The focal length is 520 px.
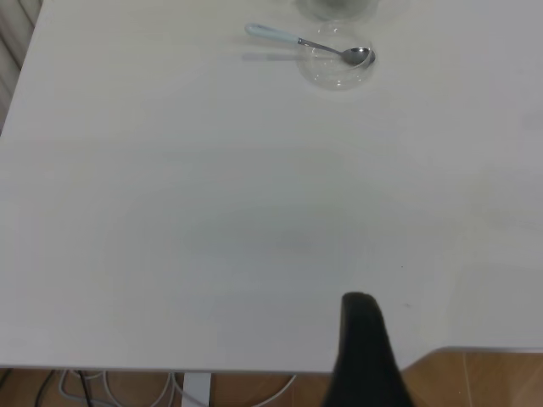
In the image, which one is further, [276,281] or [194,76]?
[194,76]

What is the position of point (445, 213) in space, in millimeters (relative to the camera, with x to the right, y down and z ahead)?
(161, 3, 500)

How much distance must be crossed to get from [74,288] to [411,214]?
1.052ft

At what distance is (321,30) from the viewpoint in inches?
23.96

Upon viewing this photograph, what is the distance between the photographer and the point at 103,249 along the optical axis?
0.490 meters

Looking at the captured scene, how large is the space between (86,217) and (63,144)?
92 mm

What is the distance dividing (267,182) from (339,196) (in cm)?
7.3

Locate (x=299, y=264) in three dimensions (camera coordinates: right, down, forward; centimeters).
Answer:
(2.1, 5.0, 48.0)

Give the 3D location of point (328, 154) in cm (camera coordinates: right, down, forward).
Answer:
(5.3, -5.7, 53.3)

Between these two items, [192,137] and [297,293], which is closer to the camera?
[297,293]

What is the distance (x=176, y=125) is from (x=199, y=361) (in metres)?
0.249

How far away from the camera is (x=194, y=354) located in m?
0.445

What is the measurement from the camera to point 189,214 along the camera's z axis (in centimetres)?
50.5

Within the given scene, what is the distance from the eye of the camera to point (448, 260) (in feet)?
1.568

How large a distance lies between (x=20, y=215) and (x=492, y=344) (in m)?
0.448

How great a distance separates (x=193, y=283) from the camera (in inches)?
18.64

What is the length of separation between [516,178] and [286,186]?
8.89 inches

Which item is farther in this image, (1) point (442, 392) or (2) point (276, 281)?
(1) point (442, 392)

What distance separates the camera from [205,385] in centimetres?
134.0

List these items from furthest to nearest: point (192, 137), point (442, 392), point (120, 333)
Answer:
point (442, 392) → point (192, 137) → point (120, 333)

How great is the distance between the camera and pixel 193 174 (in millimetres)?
525

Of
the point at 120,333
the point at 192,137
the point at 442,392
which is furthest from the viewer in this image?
the point at 442,392

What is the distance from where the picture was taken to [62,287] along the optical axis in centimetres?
47.5
